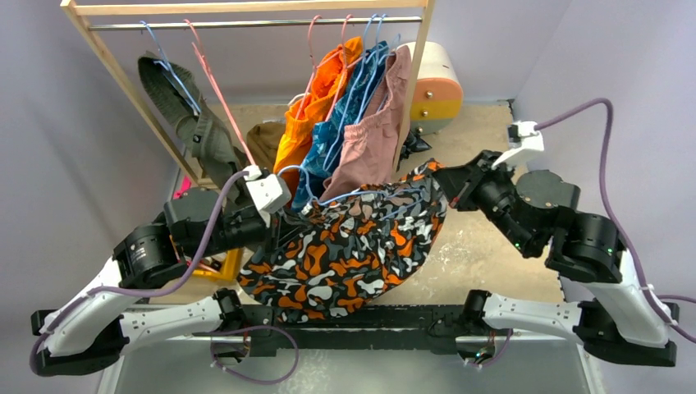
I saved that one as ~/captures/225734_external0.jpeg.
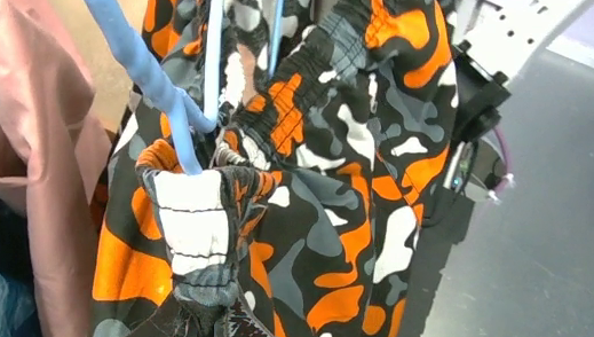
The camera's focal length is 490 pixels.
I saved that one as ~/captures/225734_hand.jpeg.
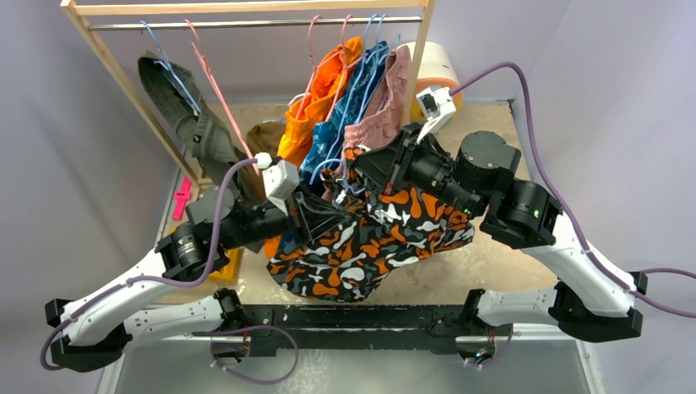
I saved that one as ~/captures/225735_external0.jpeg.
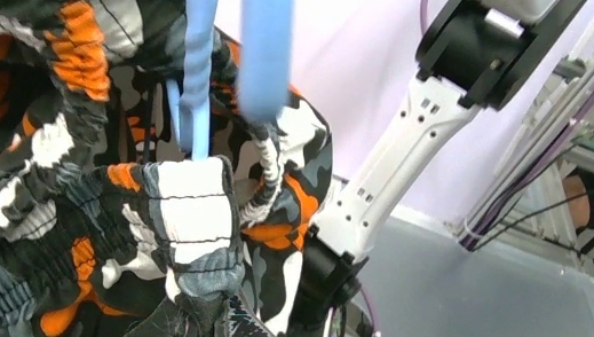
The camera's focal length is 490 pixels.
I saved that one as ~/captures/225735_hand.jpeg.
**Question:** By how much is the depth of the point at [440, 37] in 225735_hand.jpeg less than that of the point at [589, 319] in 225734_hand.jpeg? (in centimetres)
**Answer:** 9.3 centimeters

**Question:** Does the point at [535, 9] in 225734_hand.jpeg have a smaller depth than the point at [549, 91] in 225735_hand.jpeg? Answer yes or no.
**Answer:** Yes

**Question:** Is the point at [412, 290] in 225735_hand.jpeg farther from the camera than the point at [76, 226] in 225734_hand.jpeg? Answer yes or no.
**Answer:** Yes

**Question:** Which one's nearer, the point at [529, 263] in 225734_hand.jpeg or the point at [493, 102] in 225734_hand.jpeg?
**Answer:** The point at [493, 102] in 225734_hand.jpeg

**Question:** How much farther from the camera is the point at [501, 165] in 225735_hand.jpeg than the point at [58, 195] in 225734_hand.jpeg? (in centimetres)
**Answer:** 59.5 centimeters

